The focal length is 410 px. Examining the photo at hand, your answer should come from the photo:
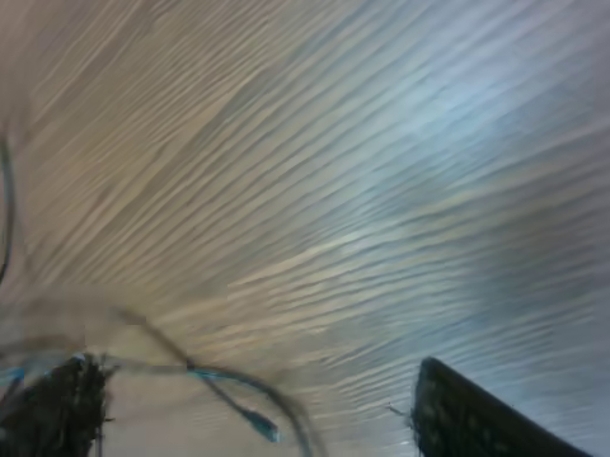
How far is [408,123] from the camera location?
243 millimetres

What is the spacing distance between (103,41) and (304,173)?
0.660 ft

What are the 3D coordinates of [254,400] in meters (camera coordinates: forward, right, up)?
(0.317, -0.039, -0.133)

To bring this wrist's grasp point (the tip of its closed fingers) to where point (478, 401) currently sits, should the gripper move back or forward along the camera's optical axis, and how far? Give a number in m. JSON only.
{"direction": "back", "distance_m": 0.020}

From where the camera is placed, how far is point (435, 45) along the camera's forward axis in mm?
231

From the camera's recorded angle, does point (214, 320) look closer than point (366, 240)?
No

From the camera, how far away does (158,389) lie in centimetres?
35.6

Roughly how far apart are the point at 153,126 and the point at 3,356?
35.3 centimetres

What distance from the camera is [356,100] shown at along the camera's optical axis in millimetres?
251

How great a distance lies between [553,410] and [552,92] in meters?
0.172

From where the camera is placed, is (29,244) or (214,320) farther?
(29,244)

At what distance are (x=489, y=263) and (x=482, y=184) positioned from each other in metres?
0.044

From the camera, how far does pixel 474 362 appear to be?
0.252 meters

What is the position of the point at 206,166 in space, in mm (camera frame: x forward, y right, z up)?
(298, -73, 45)

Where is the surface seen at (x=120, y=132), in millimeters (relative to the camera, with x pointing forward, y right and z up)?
(323, -151, 79)

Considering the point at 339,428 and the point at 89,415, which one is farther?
the point at 339,428

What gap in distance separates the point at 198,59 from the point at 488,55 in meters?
0.184

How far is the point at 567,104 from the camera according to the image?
215 millimetres

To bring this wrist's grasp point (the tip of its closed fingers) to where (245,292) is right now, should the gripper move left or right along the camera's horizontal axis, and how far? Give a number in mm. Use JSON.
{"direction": "left", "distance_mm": 35}

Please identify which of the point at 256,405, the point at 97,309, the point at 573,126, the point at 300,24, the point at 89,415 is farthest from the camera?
the point at 97,309

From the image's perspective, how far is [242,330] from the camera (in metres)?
0.311

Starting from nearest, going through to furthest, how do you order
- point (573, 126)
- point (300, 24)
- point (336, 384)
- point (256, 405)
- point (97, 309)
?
point (573, 126) < point (300, 24) < point (336, 384) < point (256, 405) < point (97, 309)

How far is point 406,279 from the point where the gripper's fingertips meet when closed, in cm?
17.9

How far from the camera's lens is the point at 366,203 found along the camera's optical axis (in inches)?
10.21

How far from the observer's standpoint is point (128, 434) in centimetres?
38.1

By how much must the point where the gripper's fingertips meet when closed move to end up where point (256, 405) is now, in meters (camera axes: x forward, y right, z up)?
(0.223, -0.029, -0.103)

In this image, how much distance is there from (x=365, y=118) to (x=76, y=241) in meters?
0.283
